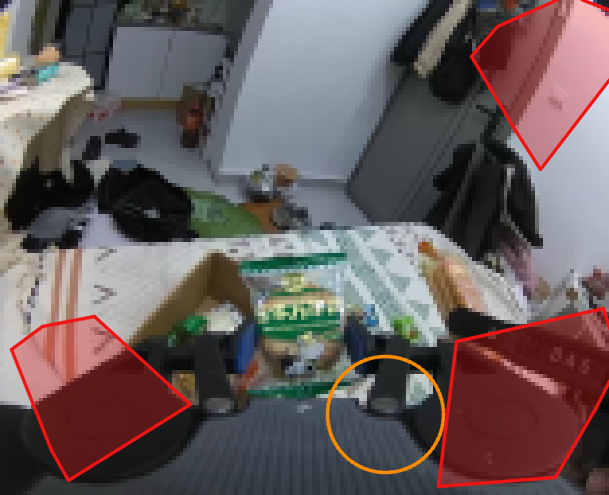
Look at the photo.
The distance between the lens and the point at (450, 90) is 109.0 cm.
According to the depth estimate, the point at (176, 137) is 168.4 cm from the camera.
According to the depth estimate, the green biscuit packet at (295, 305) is 14.0 cm from the camera.
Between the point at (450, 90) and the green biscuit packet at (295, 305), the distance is 146.5 cm.
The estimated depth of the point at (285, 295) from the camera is 14.3 cm.
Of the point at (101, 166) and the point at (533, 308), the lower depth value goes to the point at (533, 308).
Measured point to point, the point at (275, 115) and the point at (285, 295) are 139.9 cm apart.
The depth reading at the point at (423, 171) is 142.1 cm.
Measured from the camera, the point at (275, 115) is 133.1 cm away.
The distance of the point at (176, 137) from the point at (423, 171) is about 158.8 cm.
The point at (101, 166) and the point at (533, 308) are 210.5 cm apart.
